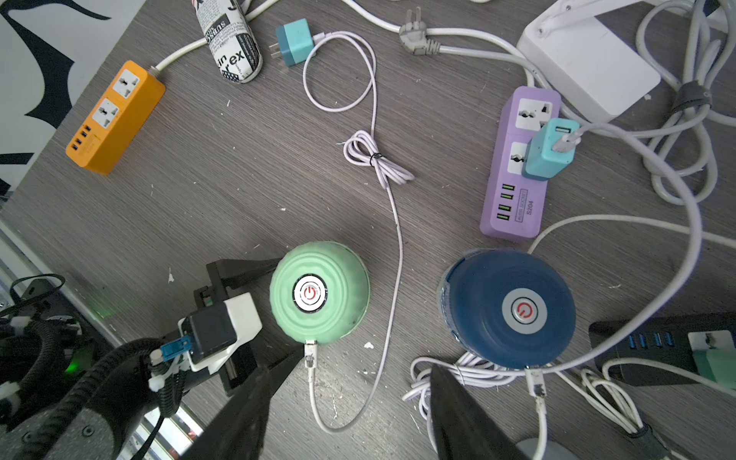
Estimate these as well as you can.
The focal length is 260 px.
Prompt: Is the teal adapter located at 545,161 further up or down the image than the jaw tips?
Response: In the image, the teal adapter located at 545,161 appears further up.

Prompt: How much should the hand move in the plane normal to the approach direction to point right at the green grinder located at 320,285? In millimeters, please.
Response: The gripper should go 29 millimeters left and 41 millimeters down.

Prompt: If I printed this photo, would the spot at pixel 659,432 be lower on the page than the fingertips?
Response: Yes.

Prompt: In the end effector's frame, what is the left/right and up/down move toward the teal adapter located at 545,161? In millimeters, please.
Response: The sideways and vertical offset from the gripper's axis to the teal adapter located at 545,161 is 174 millimeters right and 36 millimeters up.

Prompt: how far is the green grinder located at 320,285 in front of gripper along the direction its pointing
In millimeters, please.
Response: Looks like 106 millimeters.

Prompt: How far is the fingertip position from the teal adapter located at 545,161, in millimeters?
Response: Something like 251 millimeters.

